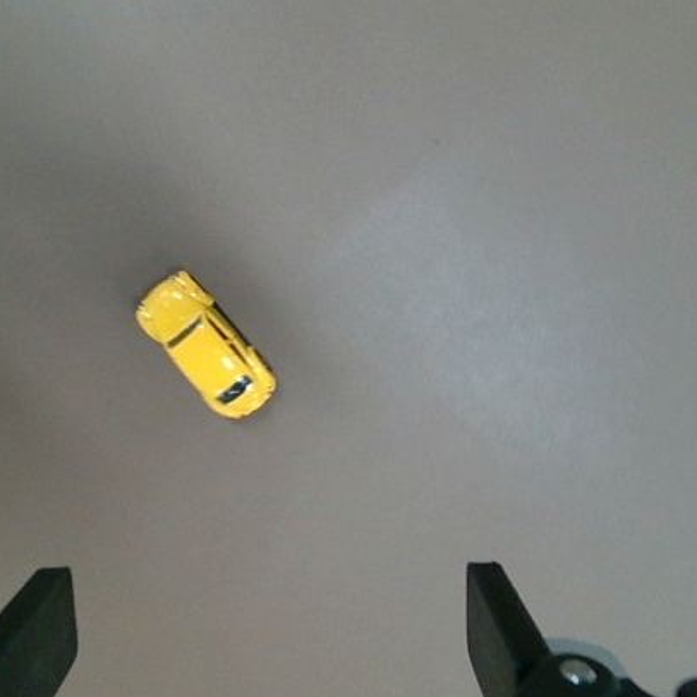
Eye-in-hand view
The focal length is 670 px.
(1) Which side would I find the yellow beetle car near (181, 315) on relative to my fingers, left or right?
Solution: Left
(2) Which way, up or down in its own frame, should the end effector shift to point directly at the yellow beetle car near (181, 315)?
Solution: Up
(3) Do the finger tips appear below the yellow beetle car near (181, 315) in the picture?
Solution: Yes
